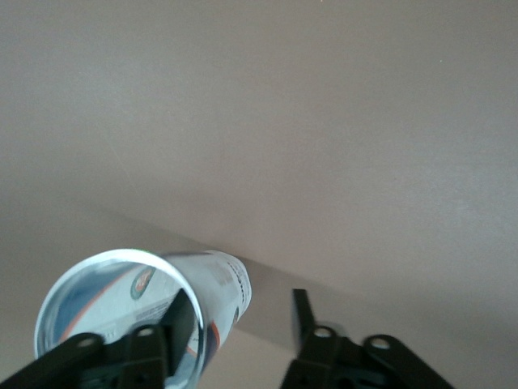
Prompt: The can is the target. How far do I shift sideways and vertically to align? [mm]
Response: left: 78 mm and up: 3 mm

